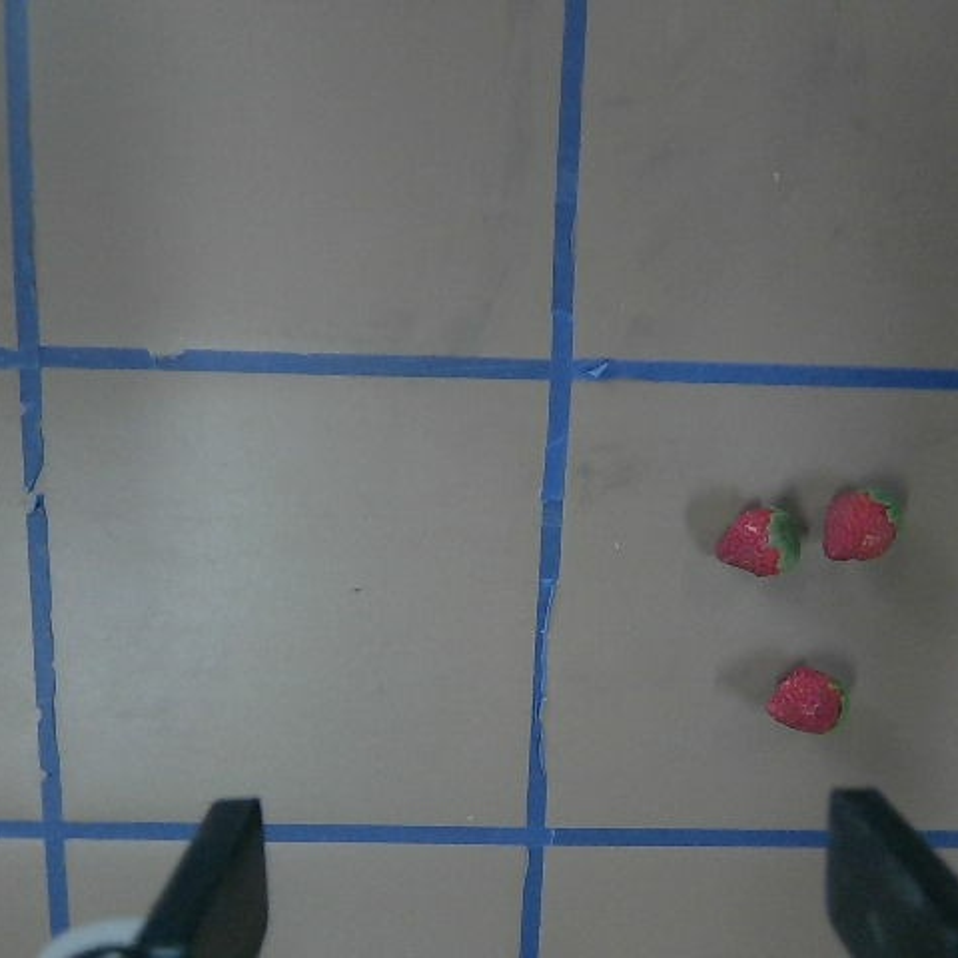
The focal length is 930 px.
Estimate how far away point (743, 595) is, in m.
0.45
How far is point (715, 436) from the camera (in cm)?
43.4
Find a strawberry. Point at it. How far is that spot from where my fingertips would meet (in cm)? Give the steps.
Where the fingertips would meet: pixel (540, 815), depth ~ 16.0 cm
Strawberry: pixel (811, 703), depth ~ 43.1 cm
Forward = object depth - fingertip depth = 43.1 - 16.0 = 27.1 cm
Right of the fingertips ~ 14.7 cm
Down from the fingertips ~ 4.5 cm
Distance = sqrt(forward**2 + right**2 + down**2) = sqrt(27.1**2 + 14.7**2 + 4.5**2) = 31.2 cm
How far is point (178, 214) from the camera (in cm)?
41.0
